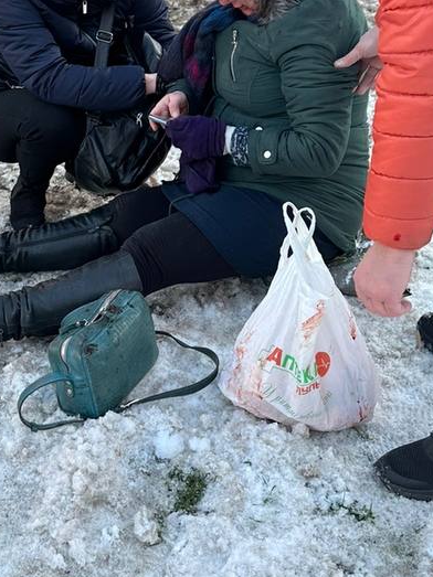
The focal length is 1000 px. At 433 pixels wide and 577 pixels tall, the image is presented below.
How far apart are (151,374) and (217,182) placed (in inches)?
24.2

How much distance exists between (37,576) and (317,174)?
1304mm

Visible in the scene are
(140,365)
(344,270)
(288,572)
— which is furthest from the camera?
(344,270)

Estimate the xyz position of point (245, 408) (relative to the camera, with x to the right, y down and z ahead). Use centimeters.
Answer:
(7, 31, 264)

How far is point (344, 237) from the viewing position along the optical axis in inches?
118

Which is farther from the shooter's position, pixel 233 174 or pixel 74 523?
pixel 233 174

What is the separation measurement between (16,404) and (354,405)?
894mm

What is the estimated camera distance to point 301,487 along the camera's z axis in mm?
2444

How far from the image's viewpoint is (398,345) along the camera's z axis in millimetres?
2981

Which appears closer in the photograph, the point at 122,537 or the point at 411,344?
the point at 122,537

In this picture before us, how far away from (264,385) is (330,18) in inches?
38.9

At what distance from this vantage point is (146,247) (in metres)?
2.95

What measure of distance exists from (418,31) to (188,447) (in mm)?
1241

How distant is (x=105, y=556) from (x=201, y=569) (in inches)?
8.5

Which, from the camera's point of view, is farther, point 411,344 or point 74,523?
point 411,344

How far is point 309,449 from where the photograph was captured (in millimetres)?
2551

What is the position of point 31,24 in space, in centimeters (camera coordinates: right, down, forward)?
(-62, -89, 330)

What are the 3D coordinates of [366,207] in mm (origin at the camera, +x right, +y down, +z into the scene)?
(288, -157, 1944)

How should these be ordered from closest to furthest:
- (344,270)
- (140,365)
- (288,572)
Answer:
1. (288,572)
2. (140,365)
3. (344,270)

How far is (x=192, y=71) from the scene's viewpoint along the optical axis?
3.01m

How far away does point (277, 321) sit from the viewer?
8.16ft

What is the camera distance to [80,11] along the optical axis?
3432 millimetres

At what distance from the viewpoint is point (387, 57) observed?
183cm
